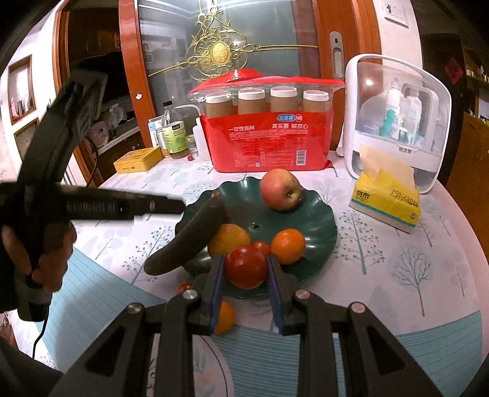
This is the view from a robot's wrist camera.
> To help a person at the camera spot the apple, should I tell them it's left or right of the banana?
right
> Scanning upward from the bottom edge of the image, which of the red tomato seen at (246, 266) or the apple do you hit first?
the red tomato
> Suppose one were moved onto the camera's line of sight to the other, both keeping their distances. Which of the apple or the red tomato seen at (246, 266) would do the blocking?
the red tomato
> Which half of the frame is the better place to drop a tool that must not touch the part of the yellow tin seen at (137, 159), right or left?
right
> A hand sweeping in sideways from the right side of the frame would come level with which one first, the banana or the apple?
the apple
